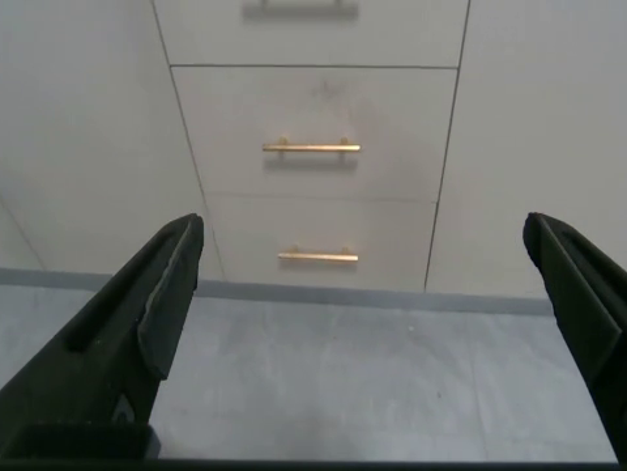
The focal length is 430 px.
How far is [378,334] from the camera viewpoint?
0.880m

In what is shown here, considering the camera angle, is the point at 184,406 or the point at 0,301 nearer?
the point at 184,406

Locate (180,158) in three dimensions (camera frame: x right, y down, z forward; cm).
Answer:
(-21.2, -12.3, 69.9)

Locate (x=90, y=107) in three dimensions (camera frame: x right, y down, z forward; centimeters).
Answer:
(-33.6, -19.3, 66.1)

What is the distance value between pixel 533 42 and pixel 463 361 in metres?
0.578

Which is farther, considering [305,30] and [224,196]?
[224,196]

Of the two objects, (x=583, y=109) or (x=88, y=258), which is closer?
(x=583, y=109)

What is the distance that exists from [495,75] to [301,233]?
403 mm

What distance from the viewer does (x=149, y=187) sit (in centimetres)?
74.9

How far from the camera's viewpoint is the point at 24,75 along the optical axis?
0.642 meters

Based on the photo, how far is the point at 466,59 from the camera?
54.7 cm

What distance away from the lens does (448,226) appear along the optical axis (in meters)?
0.725

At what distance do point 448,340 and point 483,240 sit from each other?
9.54 inches

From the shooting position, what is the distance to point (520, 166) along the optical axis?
2.097ft

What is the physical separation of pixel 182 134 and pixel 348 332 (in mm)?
504

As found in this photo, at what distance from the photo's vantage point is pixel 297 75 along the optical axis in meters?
0.588

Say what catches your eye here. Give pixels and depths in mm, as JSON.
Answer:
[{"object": "drawers", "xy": [310, 118], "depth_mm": 627}]

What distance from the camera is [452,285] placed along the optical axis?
2.681 feet
